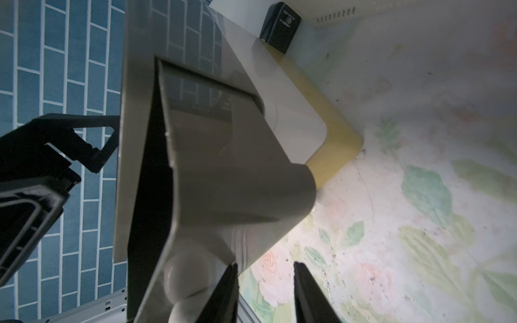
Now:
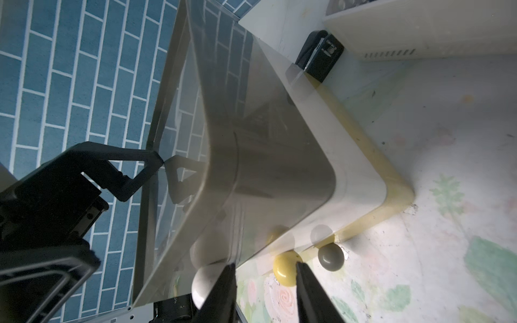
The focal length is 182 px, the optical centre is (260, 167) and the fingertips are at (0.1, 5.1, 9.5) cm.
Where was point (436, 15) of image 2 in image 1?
out of view
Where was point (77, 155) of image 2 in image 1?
[41, 124]
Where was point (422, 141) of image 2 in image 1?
[367, 92]
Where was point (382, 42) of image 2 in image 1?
[327, 3]
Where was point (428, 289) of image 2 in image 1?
[376, 220]
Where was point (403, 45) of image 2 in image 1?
[344, 4]
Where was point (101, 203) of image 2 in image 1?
[73, 176]
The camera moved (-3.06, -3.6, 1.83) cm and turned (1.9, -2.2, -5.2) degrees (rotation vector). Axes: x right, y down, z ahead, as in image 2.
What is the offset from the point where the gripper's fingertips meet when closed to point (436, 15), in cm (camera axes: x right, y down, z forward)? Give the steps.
In image 1: out of view, so can't triangulate
Depth by eye: about 14.0 cm
Right of the camera: about 13.5 cm
Down from the camera: about -10.9 cm
From the fingertips = (right, down, depth) - fingertips = (13.5, -10.9, 14.0) - (0.1, 5.1, 9.5) = (13.4, -16.0, 4.5) cm
Would closing now pinch that exact spot? no
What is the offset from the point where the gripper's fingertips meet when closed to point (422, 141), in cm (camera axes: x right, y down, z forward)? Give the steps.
In image 1: (367, 92)
Lens distortion: small
Without the rotation = (367, 92) rotated by (-1.9, 2.2, 5.2) degrees = (381, 108)
Disparity in x = 381 - 422 = -41 px
Pixels from centre = 381 - 260 = 121 px
Depth = (focal length * move right - pixels from centre * move ahead) / disparity = (182 * (-3.06) - 121 * 1.83) / (-41) = (-556.92 - 221.43) / (-41) = -778.35 / (-41) = 19.0 cm
Right of the camera: about 16.9 cm
Down from the camera: about -2.5 cm
From the fingertips = (right, down, depth) - fingertips = (16.9, -2.5, 19.0) - (0.1, 5.1, 9.5) = (16.8, -7.6, 9.5) cm
Would closing now pinch that exact spot? no
